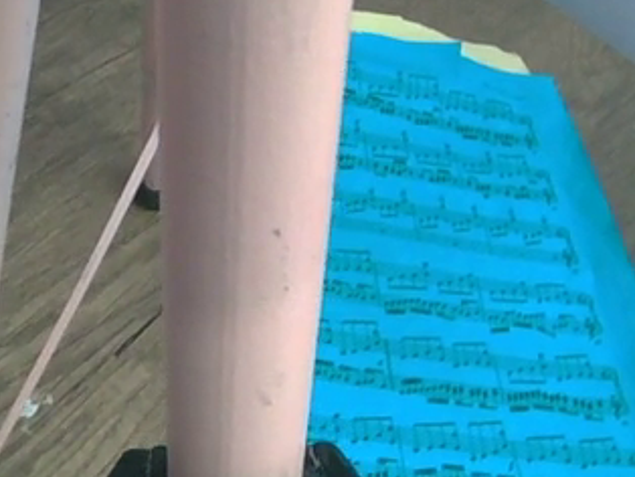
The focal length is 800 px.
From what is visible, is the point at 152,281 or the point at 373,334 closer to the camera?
the point at 152,281

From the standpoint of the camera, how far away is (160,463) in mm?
81

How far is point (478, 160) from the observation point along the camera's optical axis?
1.435ft

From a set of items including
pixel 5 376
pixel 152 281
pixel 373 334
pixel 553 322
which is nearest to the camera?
pixel 5 376

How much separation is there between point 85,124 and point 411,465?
0.664ft

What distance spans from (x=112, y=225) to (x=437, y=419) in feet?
0.510

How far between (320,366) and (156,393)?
0.069 m

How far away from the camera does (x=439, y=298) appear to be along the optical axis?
37.1 cm

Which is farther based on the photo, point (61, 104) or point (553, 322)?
point (553, 322)

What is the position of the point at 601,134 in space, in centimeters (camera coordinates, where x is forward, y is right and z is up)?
(50.0, 17.1, 6.4)

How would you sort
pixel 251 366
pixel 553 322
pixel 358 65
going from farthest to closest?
1. pixel 358 65
2. pixel 553 322
3. pixel 251 366

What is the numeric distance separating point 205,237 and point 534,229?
0.380 metres

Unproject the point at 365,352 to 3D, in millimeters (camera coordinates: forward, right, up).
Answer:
(338, 19, -47)

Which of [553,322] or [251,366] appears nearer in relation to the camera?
[251,366]

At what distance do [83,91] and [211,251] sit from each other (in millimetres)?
327

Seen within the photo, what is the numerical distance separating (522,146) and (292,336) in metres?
0.413

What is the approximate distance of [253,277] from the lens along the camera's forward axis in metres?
0.061

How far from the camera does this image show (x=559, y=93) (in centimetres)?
50.6

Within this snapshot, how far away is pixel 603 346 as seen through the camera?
1.270 ft

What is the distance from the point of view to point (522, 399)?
13.98 inches

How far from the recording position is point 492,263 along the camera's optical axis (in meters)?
0.396

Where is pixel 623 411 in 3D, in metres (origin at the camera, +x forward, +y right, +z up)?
(0.368, 0.134, -0.076)

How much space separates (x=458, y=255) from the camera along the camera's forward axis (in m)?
0.391
